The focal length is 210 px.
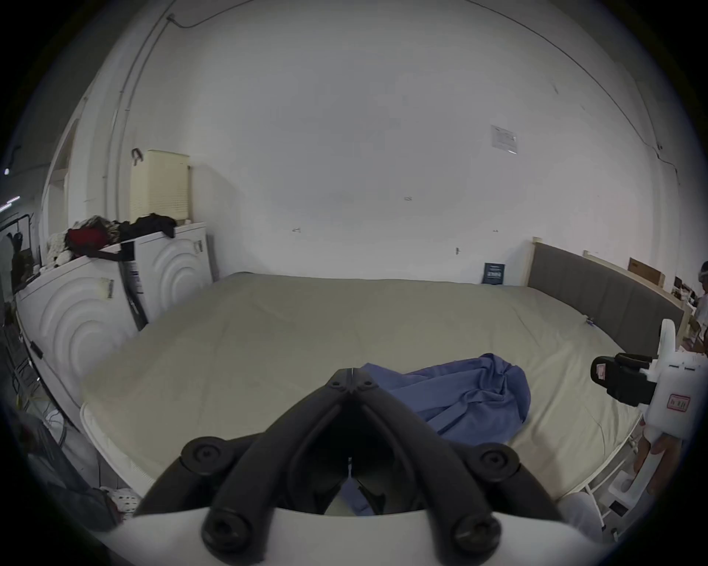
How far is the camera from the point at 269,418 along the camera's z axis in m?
0.33

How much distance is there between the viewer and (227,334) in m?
0.58

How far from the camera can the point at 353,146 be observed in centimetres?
100.7

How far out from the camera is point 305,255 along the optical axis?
1227 mm

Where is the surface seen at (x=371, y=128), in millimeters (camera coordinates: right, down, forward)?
(97, -876, 967)

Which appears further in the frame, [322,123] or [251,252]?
[251,252]

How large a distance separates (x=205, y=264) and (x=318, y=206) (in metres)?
0.79

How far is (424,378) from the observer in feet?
1.44

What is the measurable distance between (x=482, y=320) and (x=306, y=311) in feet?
2.23

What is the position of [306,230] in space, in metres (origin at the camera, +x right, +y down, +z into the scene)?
(-0.283, -0.314, 1.179)

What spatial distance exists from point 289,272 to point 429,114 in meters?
1.31

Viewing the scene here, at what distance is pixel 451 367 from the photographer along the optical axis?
0.44 m

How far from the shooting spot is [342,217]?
1.15m

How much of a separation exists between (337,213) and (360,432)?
3.814ft

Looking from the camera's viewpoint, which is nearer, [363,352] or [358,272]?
[363,352]

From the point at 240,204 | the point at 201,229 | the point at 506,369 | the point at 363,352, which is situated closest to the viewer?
the point at 506,369

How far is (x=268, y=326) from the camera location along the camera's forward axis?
2.116 ft

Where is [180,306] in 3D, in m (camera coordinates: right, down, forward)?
(-0.766, 0.101, 0.711)

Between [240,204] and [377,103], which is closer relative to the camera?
[377,103]

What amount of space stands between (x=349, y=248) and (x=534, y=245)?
1257 mm

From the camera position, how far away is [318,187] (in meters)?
1.09

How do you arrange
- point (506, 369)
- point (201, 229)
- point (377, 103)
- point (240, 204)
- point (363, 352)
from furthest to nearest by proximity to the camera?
point (240, 204) → point (201, 229) → point (377, 103) → point (363, 352) → point (506, 369)

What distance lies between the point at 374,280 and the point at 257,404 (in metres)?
0.90
